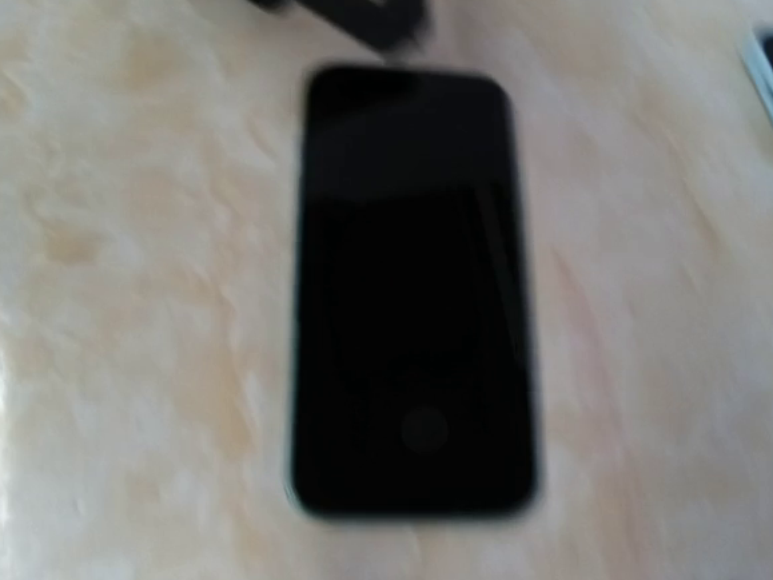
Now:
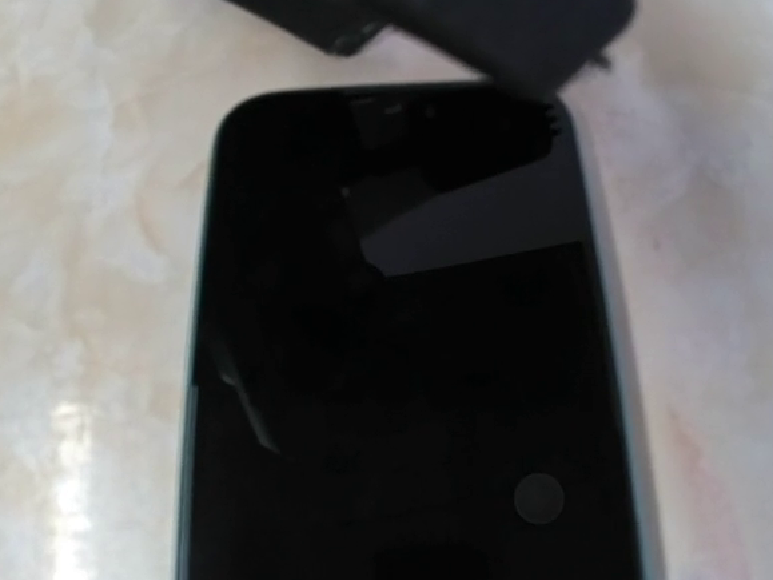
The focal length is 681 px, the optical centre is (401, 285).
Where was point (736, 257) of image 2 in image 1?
[592, 175]
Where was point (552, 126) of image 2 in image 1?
[496, 97]
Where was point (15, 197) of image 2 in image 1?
[161, 117]
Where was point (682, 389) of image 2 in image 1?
[562, 241]
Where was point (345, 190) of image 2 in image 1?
[383, 126]
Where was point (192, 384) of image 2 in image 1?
[306, 228]
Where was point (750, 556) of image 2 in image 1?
[597, 324]
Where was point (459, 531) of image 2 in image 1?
[455, 300]
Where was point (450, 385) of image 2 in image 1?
[446, 230]
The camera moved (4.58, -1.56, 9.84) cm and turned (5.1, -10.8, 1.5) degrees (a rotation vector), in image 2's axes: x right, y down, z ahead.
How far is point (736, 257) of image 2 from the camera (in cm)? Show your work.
Match in image 1: (592, 175)
Lens distortion: too large to triangulate
Depth by eye ≈ 12.6 cm
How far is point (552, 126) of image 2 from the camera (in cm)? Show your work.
Match in image 1: (496, 97)
Lens distortion: small
Without the rotation = (496, 97) rotated by (-5.1, 10.8, -1.5) degrees = (624, 150)
Shift in x = 624 - 552 = 72 px
Pixels from centre = 624 - 401 = 223 px
Depth = (focal length × move right - pixels from centre × move ahead) / shift = (681 × 4.58 - 223 × 9.84) / 72 = (3118.98 - 2194.32) / 72 = 924.66 / 72 = 12.8 cm
